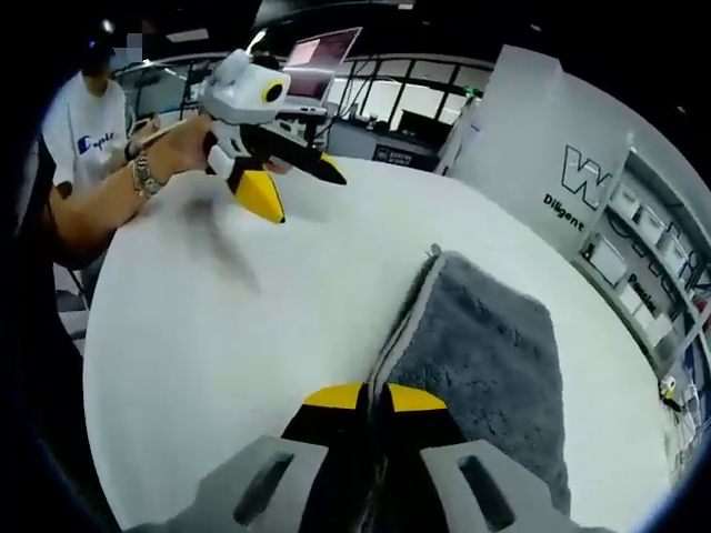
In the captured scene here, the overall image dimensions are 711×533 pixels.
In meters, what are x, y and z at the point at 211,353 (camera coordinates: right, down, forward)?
(-0.104, 0.051, 0.124)

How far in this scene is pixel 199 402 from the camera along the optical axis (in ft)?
0.318

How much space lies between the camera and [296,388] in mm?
130

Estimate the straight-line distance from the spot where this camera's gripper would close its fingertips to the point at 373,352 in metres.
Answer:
0.042

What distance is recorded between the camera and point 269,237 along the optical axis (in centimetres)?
23.8

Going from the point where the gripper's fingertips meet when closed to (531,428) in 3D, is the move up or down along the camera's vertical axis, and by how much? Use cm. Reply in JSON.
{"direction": "down", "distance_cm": 5.4}

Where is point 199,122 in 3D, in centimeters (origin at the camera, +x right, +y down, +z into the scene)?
(-18.4, -16.7, 16.3)

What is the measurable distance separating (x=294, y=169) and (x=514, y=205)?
2530 millimetres

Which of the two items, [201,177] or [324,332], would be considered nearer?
[324,332]

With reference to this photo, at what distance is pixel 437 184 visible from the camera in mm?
716

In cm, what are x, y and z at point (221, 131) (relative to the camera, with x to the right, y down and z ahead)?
(-14.4, -14.2, 16.4)

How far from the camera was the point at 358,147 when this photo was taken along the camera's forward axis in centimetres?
210.9

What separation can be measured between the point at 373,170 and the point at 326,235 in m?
0.409

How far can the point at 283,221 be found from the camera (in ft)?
0.572

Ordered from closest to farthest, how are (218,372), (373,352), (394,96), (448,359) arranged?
(218,372) → (448,359) → (373,352) → (394,96)

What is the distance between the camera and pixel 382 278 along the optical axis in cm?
24.1

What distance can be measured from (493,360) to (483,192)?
2.712 meters

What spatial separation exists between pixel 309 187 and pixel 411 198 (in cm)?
23.0

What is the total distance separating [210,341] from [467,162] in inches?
113.34

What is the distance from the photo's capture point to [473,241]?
415 millimetres

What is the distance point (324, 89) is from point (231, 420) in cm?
59.8

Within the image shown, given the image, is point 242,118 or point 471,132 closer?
point 242,118

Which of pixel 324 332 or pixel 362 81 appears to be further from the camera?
pixel 362 81

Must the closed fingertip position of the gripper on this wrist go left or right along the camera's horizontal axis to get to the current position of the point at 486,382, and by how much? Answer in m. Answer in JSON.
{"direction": "right", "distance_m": 0.071}

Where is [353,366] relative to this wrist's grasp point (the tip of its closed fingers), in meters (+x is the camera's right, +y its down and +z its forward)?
(-0.021, 0.008, 0.027)

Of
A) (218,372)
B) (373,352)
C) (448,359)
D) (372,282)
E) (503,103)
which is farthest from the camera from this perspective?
(503,103)

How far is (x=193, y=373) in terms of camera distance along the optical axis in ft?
0.356
